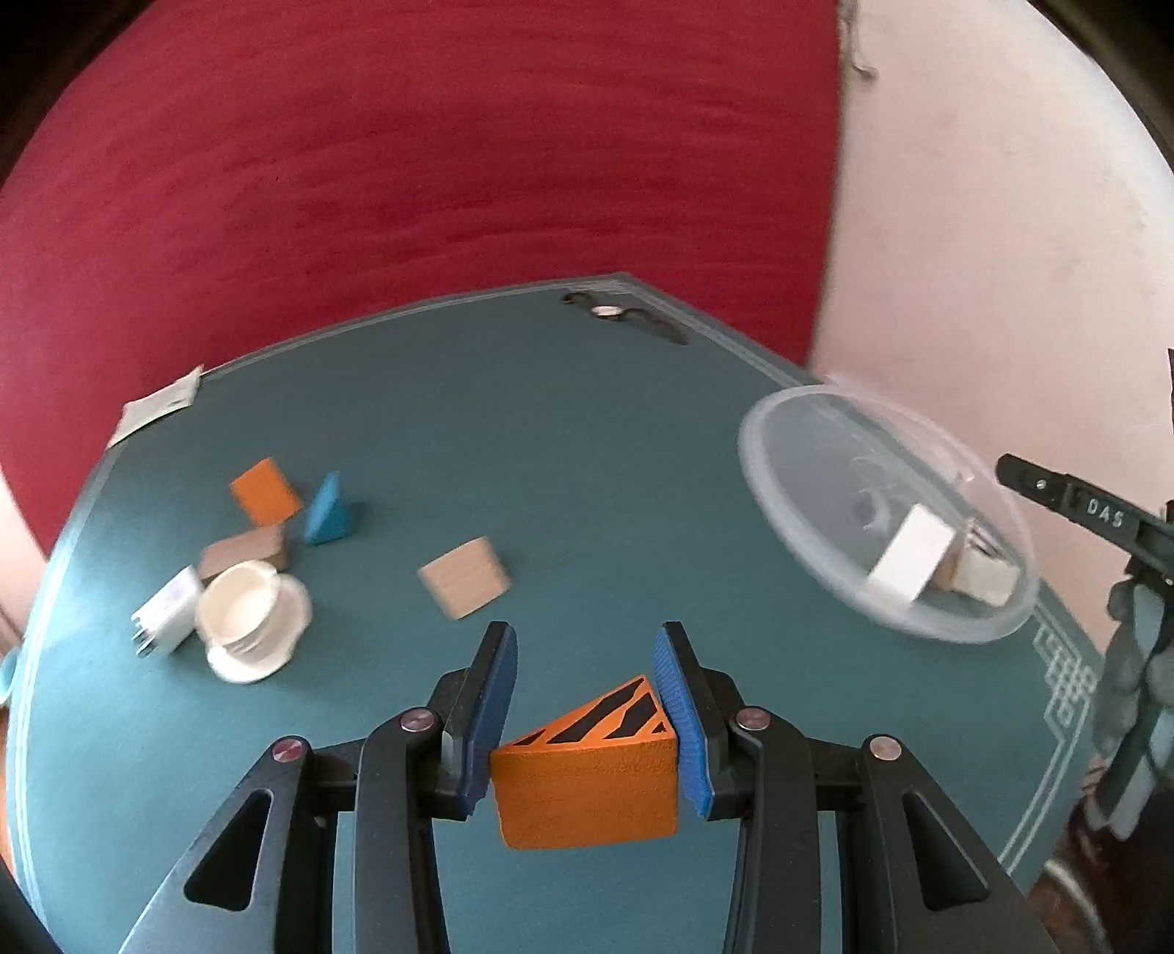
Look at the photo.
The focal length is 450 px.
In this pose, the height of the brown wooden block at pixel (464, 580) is 1.8 cm.
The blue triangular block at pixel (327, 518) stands 2.6 cm high.
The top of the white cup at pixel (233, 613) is 2.4 cm above the work surface.
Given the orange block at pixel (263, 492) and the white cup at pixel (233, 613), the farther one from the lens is the orange block.
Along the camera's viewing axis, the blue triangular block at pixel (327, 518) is 21.9 cm out.
